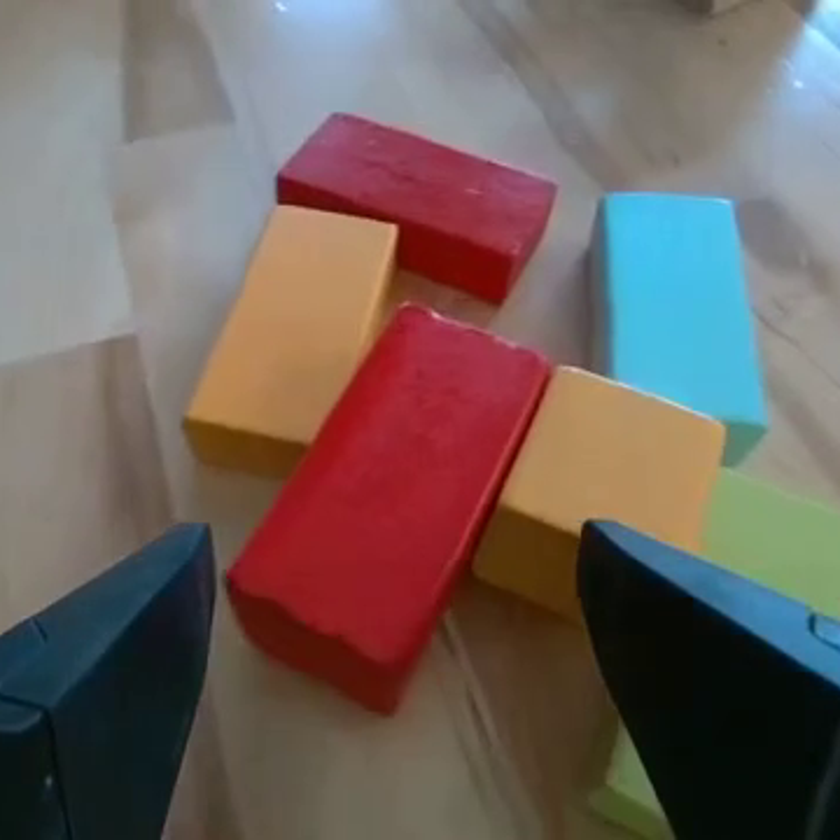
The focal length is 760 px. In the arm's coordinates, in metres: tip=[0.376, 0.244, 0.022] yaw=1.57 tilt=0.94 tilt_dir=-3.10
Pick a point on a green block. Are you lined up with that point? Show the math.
Green block: at (780, 561)
Going straight down, the gripper lands at: (409, 561)
Error right in the picture ~ 0.062 m
Error up in the picture ~ 0.005 m
Picture right, in the arm's axes = (cos(yaw), sin(yaw)) = (cos(1.57), sin(1.57)) = (0.001, 1.000)
Picture up, in the arm's axes = (-sin(yaw), cos(yaw)) = (-1.000, 0.001)
Move = error right * picture right + error up * picture up = 0.062 * (0.001, 1.000) + 0.005 * (-1.000, 0.001) = (-0.005, 0.062) m
Target = tip + move = (0.376, 0.244) + (-0.005, 0.062) = (0.371, 0.306) m
Length of the move = sqrt((-0.005)**2 + 0.062**2) = 0.062 m
Lined up (within 0.02 m)? 0.062 >= 0.02, so no
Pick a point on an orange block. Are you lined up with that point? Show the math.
Orange block: at (292, 334)
Going straight down, the gripper lands at: (409, 561)
Error right in the picture ~ -0.020 m
Error up in the picture ~ 0.053 m
Picture right, in the arm's axes = (cos(yaw), sin(yaw)) = (cos(1.57), sin(1.57)) = (0.001, 1.000)
Picture up, in the arm's axes = (-sin(yaw), cos(yaw)) = (-1.000, 0.001)
Move = error right * picture right + error up * picture up = -0.020 * (0.001, 1.000) + 0.053 * (-1.000, 0.001) = (-0.053, -0.020) m
Target = tip + move = (0.376, 0.244) + (-0.053, -0.020) = (0.323, 0.224) m
Length of the move = sqrt((-0.053)**2 + (-0.020)**2) = 0.057 m
Lined up (within 0.02 m)? 0.057 >= 0.02, so no
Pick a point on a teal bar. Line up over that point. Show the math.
Teal bar: at (677, 313)
Going straight down, the gripper lands at: (409, 561)
Error right in the picture ~ 0.057 m
Error up in the picture ~ 0.057 m
Picture right, in the arm's axes = (cos(yaw), sin(yaw)) = (cos(1.57), sin(1.57)) = (0.001, 1.000)
Picture up, in the arm's axes = (-sin(yaw), cos(yaw)) = (-1.000, 0.001)
Move = error right * picture right + error up * picture up = 0.057 * (0.001, 1.000) + 0.057 * (-1.000, 0.001) = (-0.057, 0.057) m
Target = tip + move = (0.376, 0.244) + (-0.057, 0.057) = (0.319, 0.301) m
Length of the move = sqrt((-0.057)**2 + 0.057**2) = 0.081 m
Lined up already (within 0.02 m)? 0.081 >= 0.02, so no
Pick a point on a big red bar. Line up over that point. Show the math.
Big red bar: at (388, 498)
Going straight down, the gripper lands at: (409, 561)
Error right in the picture ~ -0.003 m
Error up in the picture ~ 0.010 m
Picture right, in the arm's axes = (cos(yaw), sin(yaw)) = (cos(1.57), sin(1.57)) = (0.001, 1.000)
Picture up, in the arm's axes = (-sin(yaw), cos(yaw)) = (-1.000, 0.001)
Move = error right * picture right + error up * picture up = -0.003 * (0.001, 1.000) + 0.010 * (-1.000, 0.001) = (-0.010, -0.003) m
Target = tip + move = (0.376, 0.244) + (-0.010, -0.003) = (0.366, 0.241) m
Length of the move = sqrt((-0.010)**2 + (-0.003)**2) = 0.010 m
Lined up already (within 0.02 m)? 0.010 < 0.02, so yes
